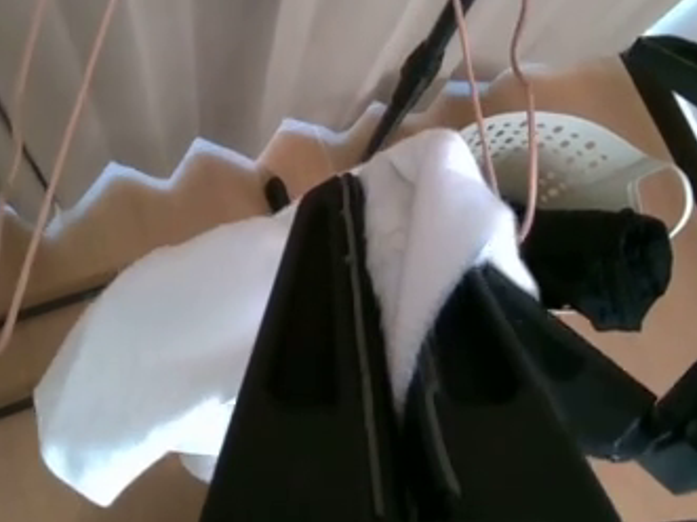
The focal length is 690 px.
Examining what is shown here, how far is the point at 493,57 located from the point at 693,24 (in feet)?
1.54

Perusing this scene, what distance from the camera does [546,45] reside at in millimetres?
1530

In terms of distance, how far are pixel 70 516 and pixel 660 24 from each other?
5.378ft

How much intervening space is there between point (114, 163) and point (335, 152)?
0.47m

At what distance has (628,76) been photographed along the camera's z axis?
1769 millimetres

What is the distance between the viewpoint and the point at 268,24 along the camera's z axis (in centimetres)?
99.6

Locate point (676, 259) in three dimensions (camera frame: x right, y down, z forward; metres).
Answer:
(0.756, -0.006, 1.645)

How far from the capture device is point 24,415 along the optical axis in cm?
124.2

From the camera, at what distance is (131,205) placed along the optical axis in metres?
1.41

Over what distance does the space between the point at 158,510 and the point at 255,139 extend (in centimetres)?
71.6

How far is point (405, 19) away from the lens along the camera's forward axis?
1140mm

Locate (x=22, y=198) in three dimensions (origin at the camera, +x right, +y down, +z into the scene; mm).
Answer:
(-565, -109, 1170)

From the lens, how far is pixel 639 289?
3.843 ft

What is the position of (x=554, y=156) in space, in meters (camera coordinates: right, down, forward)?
(0.410, -0.211, 1.403)

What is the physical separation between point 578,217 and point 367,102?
478 millimetres

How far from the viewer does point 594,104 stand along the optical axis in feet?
5.64

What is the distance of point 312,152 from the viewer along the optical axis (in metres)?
1.52

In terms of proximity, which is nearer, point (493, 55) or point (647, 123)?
point (493, 55)

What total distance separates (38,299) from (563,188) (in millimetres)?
1070
